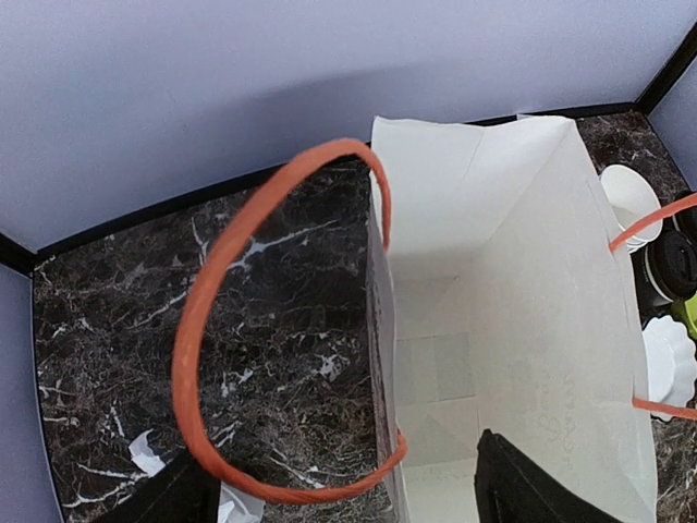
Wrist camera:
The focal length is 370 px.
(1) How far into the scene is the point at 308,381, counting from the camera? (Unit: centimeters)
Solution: About 38.3 centimeters.
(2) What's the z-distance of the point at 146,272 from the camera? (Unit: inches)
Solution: About 16.9 inches.
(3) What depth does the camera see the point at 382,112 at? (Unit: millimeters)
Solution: About 452 millimeters.
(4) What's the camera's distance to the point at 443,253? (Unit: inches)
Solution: About 13.1 inches.
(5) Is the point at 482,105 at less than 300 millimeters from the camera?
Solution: No.
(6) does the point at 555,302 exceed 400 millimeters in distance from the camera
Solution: No.
